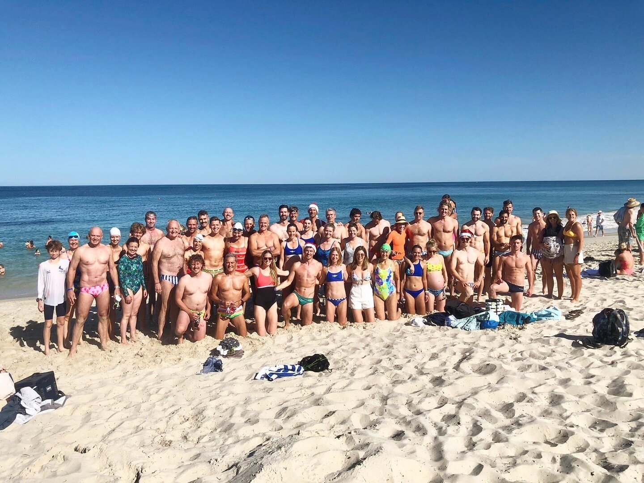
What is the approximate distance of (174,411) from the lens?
4.12 meters

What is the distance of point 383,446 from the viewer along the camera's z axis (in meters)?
3.03

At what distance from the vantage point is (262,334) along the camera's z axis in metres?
6.23

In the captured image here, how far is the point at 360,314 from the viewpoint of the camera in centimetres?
662

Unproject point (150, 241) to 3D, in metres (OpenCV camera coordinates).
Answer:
(-3.06, 0.00, 6.96)

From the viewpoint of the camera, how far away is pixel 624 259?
29.4 ft

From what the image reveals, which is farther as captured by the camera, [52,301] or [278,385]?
[52,301]

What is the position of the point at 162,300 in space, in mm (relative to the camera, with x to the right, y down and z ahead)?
(-2558, 951, 6270)

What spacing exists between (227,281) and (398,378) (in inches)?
119

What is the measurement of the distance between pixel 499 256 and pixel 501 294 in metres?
0.94

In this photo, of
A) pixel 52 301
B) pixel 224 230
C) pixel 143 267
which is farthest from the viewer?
pixel 224 230

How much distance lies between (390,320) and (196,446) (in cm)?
396

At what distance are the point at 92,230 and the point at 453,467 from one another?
17.8ft

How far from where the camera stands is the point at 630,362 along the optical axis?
4.41 meters

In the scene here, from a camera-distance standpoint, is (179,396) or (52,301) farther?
(52,301)

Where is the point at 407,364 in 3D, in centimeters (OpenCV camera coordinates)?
(107, 153, 488)

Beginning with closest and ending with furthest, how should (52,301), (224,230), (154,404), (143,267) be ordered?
1. (154,404)
2. (52,301)
3. (143,267)
4. (224,230)

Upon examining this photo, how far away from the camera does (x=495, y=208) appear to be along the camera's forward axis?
1785 inches

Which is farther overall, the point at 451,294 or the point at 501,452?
the point at 451,294

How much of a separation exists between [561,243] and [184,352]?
6.92 meters

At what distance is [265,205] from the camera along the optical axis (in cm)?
5119

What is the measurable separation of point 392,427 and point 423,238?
4876mm

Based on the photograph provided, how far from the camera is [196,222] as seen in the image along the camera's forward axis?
6.86m
